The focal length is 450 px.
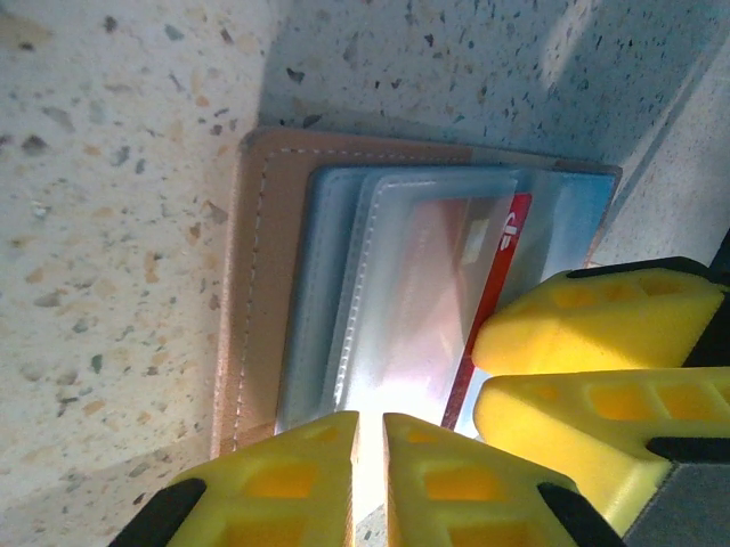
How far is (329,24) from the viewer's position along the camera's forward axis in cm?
6.9

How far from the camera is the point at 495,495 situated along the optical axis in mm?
65

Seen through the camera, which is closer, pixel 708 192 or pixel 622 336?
pixel 622 336

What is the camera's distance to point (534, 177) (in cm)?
11.9

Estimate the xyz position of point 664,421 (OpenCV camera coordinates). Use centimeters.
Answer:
(5.8, 2.9, 8.5)

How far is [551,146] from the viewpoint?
13.5cm

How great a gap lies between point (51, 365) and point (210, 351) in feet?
0.08

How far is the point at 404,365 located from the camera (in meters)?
0.11

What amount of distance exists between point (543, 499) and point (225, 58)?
73 mm

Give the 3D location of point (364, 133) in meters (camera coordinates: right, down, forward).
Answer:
(0.000, -0.026, 0.082)

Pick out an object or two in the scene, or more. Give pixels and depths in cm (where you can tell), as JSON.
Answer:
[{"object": "speckled stone-look table", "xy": [115, 228], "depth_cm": 5.9}, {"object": "clear plastic sleeve", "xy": [399, 296]}]

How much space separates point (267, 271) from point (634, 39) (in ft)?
0.48

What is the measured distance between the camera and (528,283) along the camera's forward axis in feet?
0.48

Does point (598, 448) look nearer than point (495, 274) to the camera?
Yes

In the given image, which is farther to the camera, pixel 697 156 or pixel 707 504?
pixel 697 156

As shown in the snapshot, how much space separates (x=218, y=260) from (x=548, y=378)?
76 mm

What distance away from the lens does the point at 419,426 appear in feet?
0.27

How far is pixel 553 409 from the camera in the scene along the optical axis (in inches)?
3.68
